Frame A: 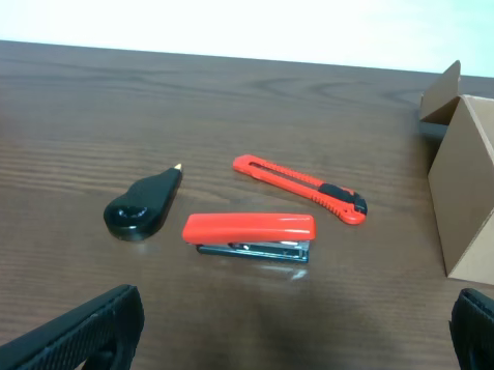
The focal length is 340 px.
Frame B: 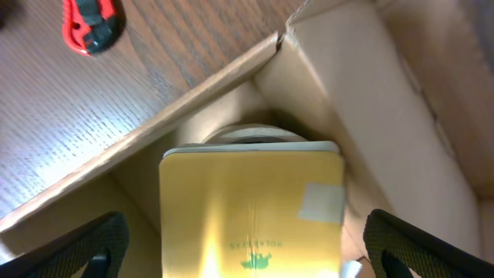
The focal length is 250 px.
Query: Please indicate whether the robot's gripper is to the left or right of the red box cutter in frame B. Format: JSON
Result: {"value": "right"}
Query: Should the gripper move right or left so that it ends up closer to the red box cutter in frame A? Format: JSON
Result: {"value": "right"}
